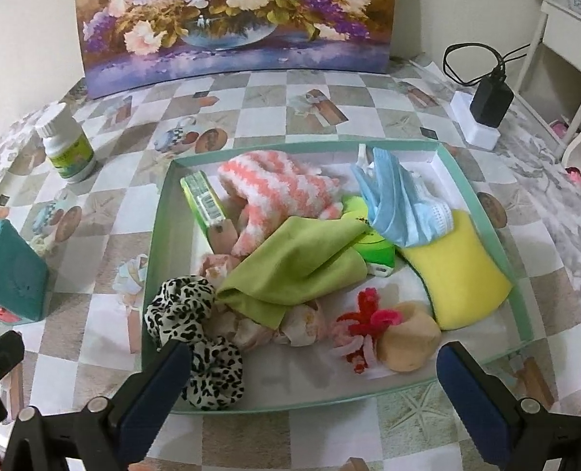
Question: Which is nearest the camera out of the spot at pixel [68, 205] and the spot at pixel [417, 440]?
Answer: the spot at pixel [417, 440]

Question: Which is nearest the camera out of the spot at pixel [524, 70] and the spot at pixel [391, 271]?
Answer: the spot at pixel [391, 271]

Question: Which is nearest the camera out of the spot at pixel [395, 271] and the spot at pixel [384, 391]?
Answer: the spot at pixel [384, 391]

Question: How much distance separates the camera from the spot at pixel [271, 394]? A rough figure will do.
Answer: 18 centimetres

